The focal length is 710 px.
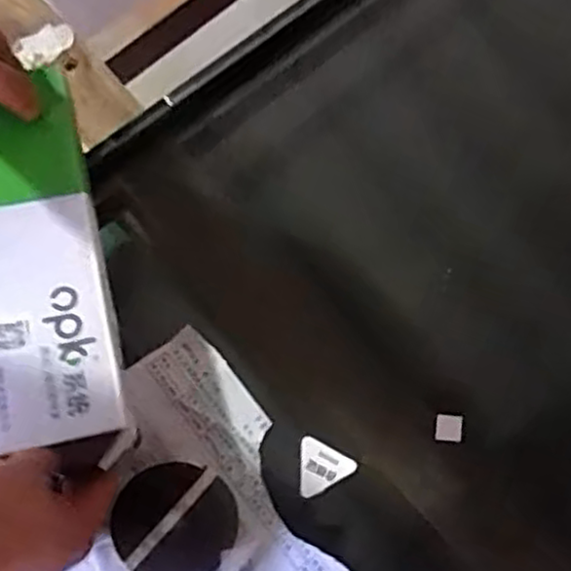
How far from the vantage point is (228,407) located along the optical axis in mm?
540

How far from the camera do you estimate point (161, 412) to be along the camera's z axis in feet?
1.800

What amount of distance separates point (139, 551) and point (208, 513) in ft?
0.170

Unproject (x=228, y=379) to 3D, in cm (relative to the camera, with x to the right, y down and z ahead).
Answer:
(-4.2, 7.5, 54.6)

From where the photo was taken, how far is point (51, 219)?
524mm

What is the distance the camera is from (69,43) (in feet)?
2.283

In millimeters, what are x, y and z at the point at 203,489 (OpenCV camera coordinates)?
(-57, 146, 493)

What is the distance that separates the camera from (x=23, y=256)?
0.513m

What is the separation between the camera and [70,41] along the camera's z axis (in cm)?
69.5

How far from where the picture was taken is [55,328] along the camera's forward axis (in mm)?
488

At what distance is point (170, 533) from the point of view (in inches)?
18.99

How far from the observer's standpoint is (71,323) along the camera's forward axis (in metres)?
0.489

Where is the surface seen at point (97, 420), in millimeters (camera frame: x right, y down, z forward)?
(-119, 89, 463)
